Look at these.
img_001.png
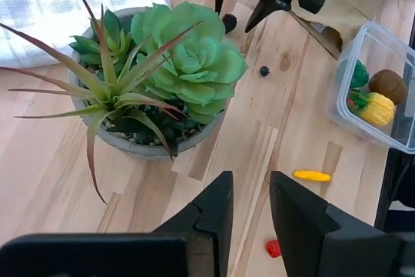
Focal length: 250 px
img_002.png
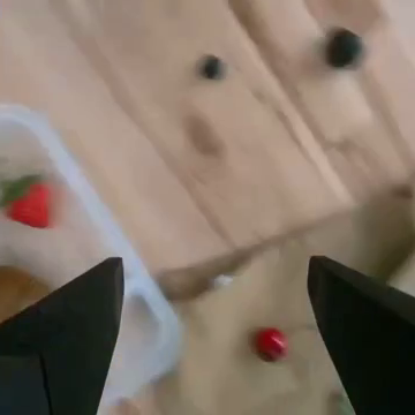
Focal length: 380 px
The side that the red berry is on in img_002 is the right.
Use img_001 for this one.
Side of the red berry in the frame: right.
